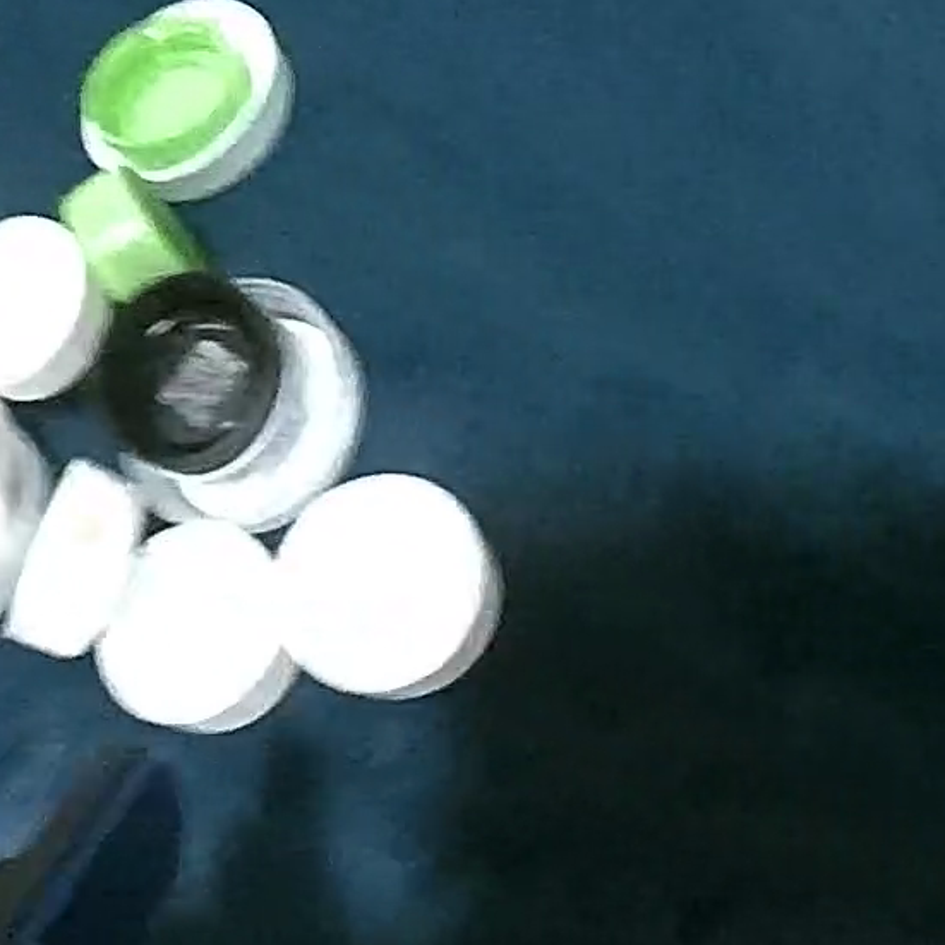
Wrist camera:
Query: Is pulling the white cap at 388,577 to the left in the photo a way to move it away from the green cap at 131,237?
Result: no
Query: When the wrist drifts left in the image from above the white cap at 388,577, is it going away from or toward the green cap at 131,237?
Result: toward
